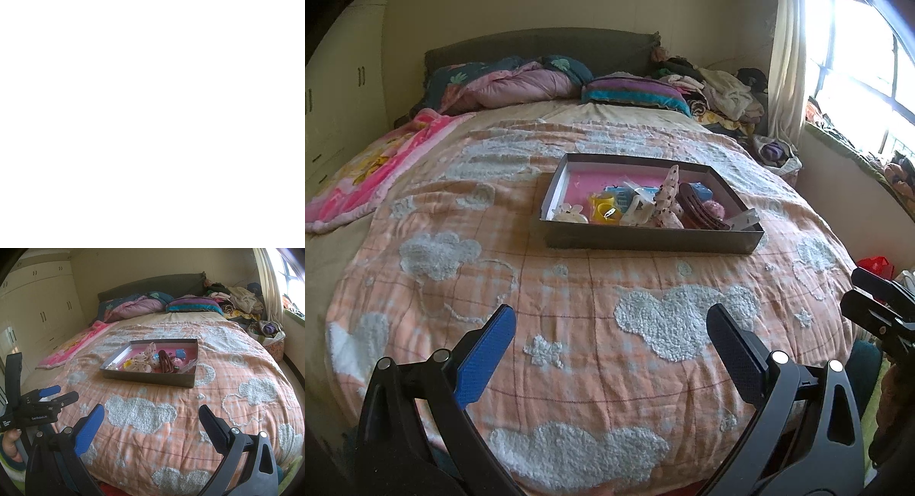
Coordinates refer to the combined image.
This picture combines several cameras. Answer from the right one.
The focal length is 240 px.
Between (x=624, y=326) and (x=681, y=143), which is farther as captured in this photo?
(x=681, y=143)

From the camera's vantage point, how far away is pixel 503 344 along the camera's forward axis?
0.302 feet

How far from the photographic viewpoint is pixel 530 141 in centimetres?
55.7

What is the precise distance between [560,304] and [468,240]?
16.1 cm

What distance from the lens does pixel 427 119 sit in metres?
0.776

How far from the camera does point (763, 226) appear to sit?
13.96 inches

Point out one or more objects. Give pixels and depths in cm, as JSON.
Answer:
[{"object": "bed", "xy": [572, 306], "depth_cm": 22.5}, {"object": "shallow grey box", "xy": [648, 239], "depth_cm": 27.4}]

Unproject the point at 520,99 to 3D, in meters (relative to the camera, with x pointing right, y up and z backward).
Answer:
(-0.487, 0.794, -1.049)

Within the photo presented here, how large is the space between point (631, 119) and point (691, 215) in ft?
2.275

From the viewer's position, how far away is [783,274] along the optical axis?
0.278m

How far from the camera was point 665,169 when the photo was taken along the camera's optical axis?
17.64 inches

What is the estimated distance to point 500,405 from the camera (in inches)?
5.77

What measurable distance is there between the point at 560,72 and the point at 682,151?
0.962 m

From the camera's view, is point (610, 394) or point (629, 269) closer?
point (610, 394)

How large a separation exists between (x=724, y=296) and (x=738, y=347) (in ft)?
0.640

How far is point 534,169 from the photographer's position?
43.7 cm

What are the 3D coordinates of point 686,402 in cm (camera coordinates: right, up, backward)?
(6.8, -14.1, -16.5)

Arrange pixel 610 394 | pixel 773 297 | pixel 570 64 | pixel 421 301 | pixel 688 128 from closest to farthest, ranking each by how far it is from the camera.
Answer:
pixel 610 394, pixel 421 301, pixel 773 297, pixel 688 128, pixel 570 64
